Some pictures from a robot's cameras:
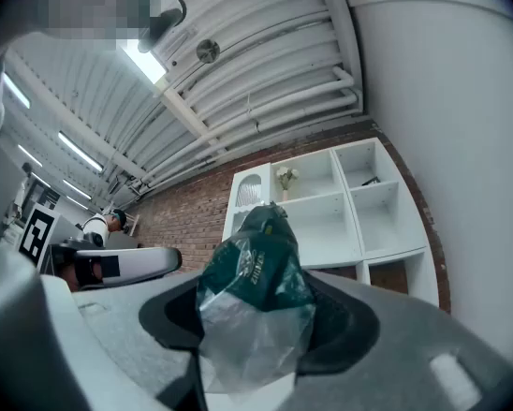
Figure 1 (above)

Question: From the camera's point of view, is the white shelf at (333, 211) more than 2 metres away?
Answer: No.

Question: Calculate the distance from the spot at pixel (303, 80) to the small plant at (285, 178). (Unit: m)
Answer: 1.32 metres.

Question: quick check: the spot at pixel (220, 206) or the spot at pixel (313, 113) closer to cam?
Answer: The spot at pixel (313, 113).

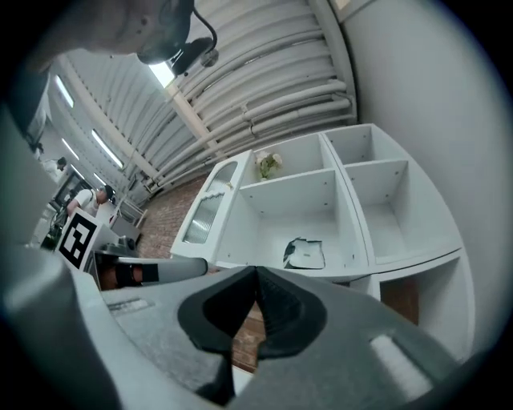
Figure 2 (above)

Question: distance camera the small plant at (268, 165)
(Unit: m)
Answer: 0.65 metres.

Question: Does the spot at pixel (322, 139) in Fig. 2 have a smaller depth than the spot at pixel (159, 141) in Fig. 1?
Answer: Yes.

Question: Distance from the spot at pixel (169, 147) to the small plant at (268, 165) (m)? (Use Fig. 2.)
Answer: 2.57 metres.

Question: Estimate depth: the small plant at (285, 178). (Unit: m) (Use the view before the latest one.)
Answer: 0.91 metres.

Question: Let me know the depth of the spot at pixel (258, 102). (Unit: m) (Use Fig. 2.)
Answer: 1.32 metres.

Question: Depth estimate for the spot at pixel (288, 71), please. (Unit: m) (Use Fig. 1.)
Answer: 1.16 metres.

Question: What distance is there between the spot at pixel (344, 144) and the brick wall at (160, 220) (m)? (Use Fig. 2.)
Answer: 2.55 metres.

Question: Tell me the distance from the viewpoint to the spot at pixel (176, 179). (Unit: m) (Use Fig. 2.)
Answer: 2.11 metres.

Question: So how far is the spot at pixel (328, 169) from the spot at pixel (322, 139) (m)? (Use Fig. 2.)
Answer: 0.24 metres.

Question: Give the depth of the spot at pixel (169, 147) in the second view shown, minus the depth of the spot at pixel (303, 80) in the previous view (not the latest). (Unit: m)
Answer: 0.85 metres.

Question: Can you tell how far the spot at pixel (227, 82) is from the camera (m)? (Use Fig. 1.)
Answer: 1.30 metres.

